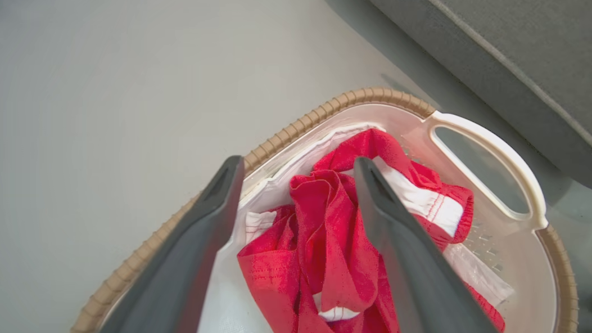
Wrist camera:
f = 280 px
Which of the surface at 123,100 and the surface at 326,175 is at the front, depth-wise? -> the surface at 326,175
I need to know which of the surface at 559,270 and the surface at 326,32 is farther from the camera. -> the surface at 326,32
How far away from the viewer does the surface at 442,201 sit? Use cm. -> approximately 17.9 cm
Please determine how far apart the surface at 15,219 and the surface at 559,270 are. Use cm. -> approximately 46.6 cm
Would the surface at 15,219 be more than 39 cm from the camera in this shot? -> nope
